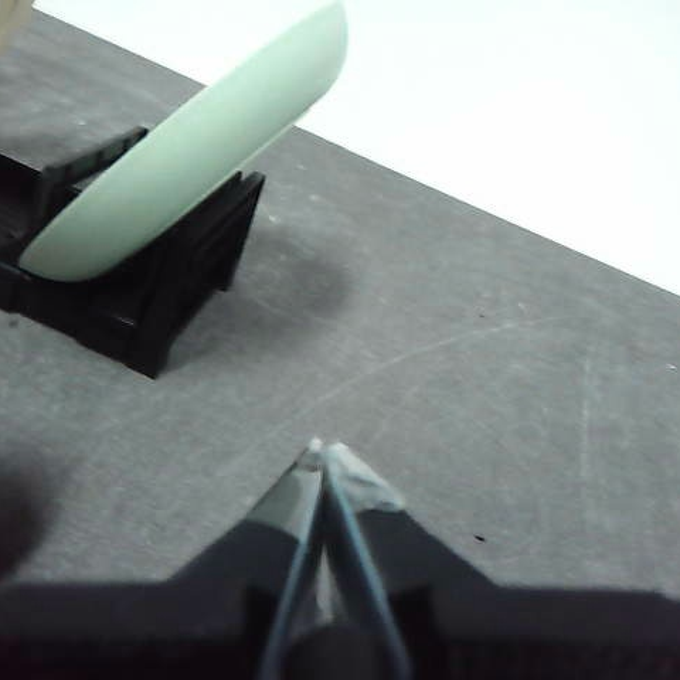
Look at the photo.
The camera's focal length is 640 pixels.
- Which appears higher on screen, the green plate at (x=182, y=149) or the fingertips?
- the green plate at (x=182, y=149)
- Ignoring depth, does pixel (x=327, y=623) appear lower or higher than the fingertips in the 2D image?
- lower
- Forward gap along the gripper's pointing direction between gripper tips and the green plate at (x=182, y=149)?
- 126 mm
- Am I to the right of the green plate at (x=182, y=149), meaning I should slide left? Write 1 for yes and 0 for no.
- 1
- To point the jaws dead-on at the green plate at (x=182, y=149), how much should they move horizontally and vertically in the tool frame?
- left by 52 mm, up by 52 mm
